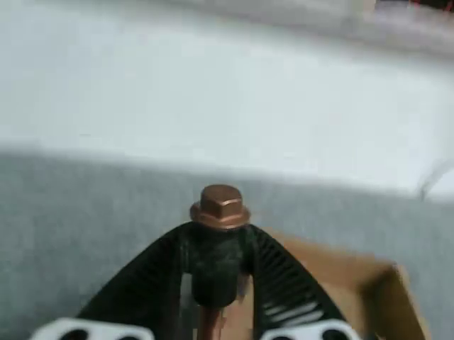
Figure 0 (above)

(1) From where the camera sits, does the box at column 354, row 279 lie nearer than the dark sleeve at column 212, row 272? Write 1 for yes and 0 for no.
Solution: 0
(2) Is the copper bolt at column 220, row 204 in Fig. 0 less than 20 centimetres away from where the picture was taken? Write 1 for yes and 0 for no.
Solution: 1
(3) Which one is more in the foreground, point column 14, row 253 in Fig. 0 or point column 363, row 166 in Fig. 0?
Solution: point column 14, row 253 in Fig. 0
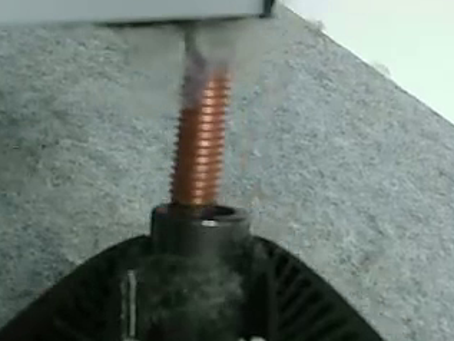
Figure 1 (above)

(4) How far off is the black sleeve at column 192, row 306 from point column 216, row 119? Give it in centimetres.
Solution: 3.5
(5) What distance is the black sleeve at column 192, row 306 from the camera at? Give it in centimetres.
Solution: 11.2
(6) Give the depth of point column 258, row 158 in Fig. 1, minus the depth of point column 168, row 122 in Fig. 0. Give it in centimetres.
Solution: -8.9
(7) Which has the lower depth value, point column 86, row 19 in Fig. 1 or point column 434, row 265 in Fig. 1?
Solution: point column 86, row 19 in Fig. 1
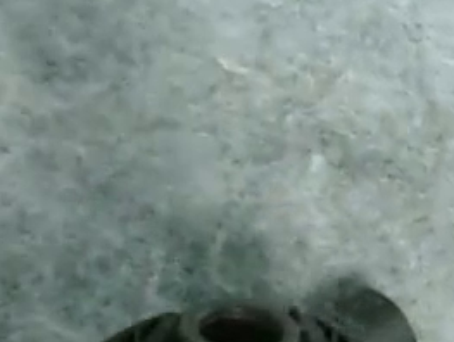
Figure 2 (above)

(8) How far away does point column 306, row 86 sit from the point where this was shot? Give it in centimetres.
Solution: 18.9
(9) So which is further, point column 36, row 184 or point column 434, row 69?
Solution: point column 434, row 69
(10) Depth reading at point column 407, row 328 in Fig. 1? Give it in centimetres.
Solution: 29.3
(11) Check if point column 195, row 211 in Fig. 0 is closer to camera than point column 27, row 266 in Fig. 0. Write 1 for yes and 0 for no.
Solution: 1
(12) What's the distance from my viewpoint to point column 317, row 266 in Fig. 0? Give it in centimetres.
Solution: 28.9
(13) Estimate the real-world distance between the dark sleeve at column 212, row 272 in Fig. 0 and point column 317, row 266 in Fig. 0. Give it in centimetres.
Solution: 20.4
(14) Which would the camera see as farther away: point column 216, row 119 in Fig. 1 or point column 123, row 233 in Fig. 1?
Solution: point column 123, row 233 in Fig. 1
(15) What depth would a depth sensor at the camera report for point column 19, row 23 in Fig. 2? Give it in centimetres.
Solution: 18.8
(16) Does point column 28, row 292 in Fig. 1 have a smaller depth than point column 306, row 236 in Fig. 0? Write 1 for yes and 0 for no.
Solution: 1
